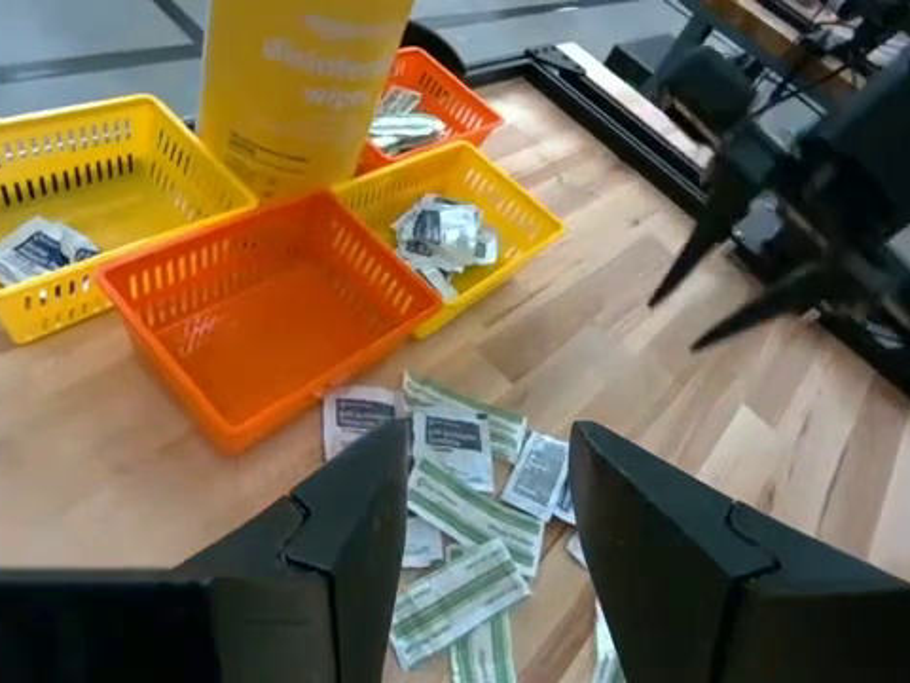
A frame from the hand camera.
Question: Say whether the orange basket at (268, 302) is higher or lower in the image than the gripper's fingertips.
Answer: higher

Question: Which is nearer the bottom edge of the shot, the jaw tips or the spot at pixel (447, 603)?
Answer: the spot at pixel (447, 603)

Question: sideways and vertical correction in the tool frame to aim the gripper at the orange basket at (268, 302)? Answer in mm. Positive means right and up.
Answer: (-113, -51)

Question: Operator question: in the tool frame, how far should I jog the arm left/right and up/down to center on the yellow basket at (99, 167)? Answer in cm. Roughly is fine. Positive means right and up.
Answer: (-22, 3)

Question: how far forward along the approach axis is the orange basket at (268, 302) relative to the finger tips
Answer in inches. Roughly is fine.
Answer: 11

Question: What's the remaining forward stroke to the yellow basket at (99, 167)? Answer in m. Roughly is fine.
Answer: 0.30

